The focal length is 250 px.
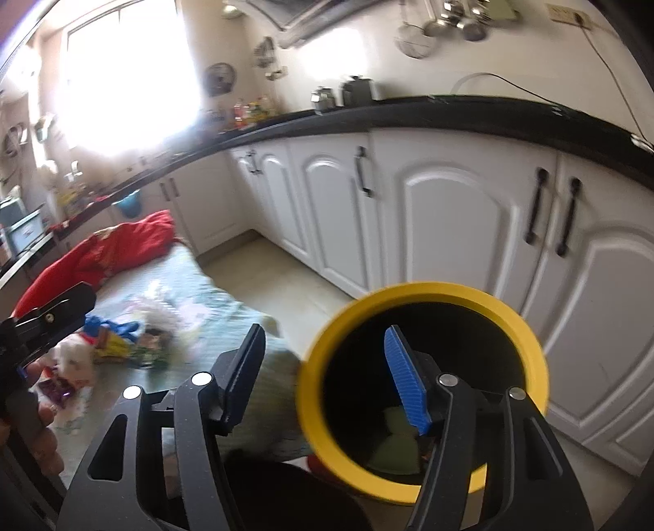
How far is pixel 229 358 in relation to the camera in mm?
90

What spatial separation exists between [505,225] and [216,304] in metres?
0.463

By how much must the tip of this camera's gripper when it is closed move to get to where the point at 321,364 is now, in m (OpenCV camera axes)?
(-0.005, 0.070, 0.135)

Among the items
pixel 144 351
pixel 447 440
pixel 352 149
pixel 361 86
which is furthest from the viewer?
pixel 361 86

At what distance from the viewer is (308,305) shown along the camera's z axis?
1.112m

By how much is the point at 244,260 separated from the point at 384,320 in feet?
4.403

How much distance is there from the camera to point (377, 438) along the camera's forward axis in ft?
1.082

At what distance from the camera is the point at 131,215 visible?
1122mm

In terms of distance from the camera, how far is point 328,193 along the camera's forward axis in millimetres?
750

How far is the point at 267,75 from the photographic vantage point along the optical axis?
4.963 ft

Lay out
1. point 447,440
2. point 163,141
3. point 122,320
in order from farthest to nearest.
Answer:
point 163,141 → point 122,320 → point 447,440

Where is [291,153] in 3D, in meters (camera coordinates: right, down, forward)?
(-0.115, -0.395, 0.797)

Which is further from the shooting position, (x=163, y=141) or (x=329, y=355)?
(x=163, y=141)

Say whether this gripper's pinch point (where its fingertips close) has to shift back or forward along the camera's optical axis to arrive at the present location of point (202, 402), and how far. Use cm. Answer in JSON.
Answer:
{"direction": "back", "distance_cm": 6.7}

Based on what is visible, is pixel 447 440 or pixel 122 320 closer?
pixel 447 440

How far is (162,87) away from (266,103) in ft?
2.992

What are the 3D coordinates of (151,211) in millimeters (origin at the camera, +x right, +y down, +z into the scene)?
(-1053, -344, 1231)

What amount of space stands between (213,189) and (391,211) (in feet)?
4.211

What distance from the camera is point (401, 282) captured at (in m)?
0.664

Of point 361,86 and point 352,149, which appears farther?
point 361,86

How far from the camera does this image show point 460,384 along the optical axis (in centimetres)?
6.9

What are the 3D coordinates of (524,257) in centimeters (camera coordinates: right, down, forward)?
(34.4, -1.8, 33.2)

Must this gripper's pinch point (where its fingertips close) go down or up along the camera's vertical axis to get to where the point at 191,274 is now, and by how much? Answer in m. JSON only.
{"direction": "up", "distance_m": 0.026}

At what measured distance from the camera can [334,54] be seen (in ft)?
3.238

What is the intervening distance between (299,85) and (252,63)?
2.432 feet

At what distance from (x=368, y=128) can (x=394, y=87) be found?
0.674m

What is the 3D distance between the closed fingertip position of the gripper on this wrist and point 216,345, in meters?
0.163
